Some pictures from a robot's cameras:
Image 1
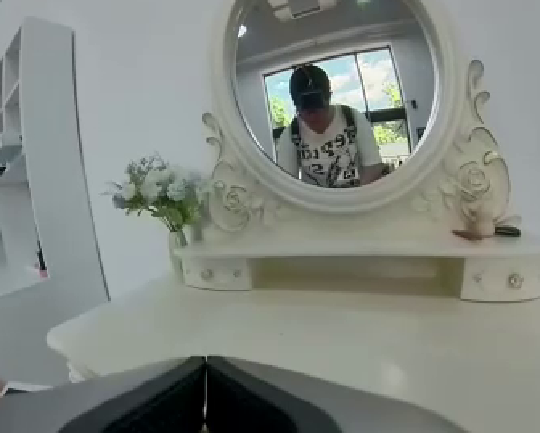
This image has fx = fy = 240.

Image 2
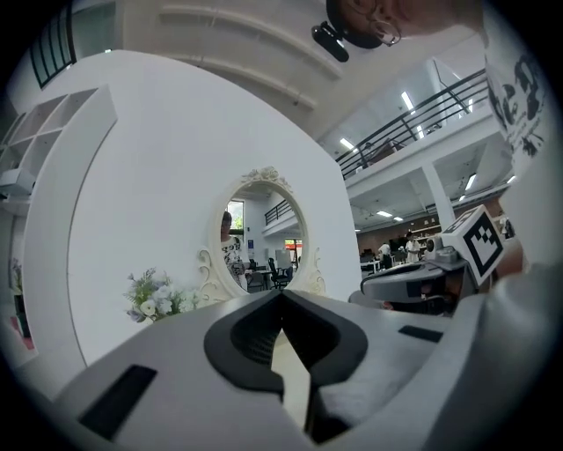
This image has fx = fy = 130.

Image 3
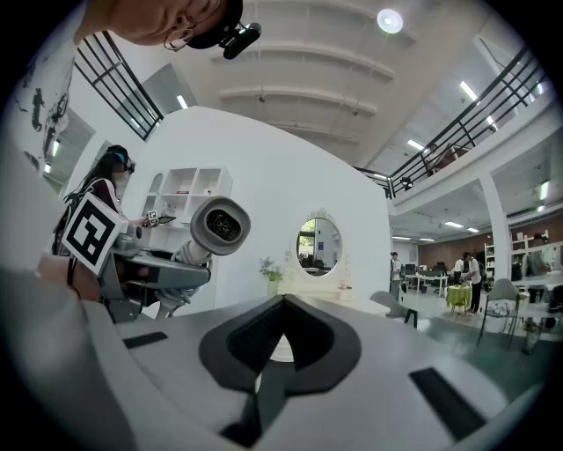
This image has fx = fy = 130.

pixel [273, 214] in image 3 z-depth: 127.9 cm
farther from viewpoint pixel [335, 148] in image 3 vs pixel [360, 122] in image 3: Pixel [335, 148] in image 3
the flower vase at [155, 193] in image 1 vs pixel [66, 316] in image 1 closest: The flower vase at [155, 193] in image 1
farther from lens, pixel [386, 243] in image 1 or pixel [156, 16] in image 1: Pixel [156, 16] in image 1
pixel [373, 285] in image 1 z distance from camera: 47.0 cm
